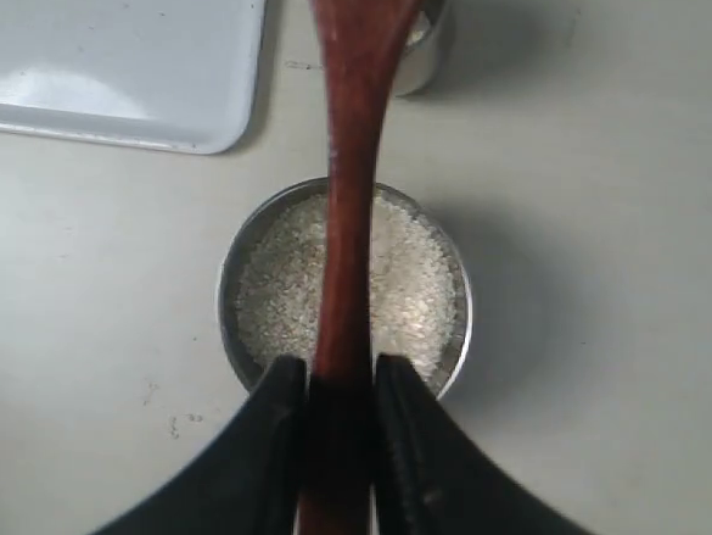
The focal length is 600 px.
### I need to know: is the spoon at x=351, y=155 nearer the camera than the point at x=528, y=21 is? Format: JSON
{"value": true}

### Going by depth from the camera, is the point at x=29, y=427 the nearer one relative to the point at x=645, y=67? Format: JSON
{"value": false}

### Give the depth of the point at x=397, y=163 relative to the camera. (in inches) No need to be exact. Format: JSON
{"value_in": 15}

